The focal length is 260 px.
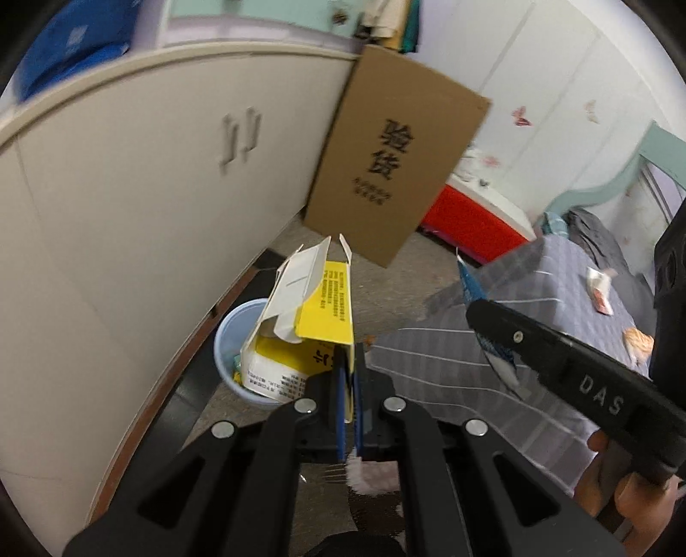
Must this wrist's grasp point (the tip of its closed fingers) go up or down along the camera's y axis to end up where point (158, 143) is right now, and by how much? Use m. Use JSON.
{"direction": "up", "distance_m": 0.231}

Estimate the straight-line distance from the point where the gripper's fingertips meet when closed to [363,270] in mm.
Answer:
1005

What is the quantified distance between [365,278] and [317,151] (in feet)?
1.79

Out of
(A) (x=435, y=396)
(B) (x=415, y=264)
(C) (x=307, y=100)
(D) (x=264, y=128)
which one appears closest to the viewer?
(A) (x=435, y=396)

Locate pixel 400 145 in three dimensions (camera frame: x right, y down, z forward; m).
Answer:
(0.185, -0.471, 0.777)

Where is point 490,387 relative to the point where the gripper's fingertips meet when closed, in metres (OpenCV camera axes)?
(0.164, 0.079, 0.119)

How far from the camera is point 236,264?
2.491 ft

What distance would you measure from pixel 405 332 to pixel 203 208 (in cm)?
44.3

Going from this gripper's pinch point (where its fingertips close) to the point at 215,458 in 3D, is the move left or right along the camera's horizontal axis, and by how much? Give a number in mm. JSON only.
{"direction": "left", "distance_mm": 35}

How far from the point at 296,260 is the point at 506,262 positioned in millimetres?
376

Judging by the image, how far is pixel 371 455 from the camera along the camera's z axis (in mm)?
66

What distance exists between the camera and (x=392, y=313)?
3.417ft

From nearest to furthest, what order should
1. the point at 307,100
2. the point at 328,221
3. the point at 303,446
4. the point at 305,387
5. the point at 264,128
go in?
the point at 303,446
the point at 305,387
the point at 264,128
the point at 307,100
the point at 328,221

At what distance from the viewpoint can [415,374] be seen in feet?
1.22

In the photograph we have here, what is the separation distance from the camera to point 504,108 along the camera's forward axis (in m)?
1.00

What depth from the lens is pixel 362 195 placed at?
0.96 m

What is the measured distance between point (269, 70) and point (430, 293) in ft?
3.54

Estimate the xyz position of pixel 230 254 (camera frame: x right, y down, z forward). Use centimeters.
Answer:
(-31.9, -8.8, 68.6)

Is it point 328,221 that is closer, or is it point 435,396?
point 435,396

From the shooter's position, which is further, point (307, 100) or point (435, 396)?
point (307, 100)

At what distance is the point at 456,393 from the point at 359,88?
0.86m

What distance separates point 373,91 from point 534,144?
1086 millimetres

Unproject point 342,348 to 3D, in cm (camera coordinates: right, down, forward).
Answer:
(-0.1, 2.4, 10.3)

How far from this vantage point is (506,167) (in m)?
1.24

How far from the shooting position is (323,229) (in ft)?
3.76

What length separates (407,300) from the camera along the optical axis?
1.11 metres

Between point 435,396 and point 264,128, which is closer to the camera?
point 435,396
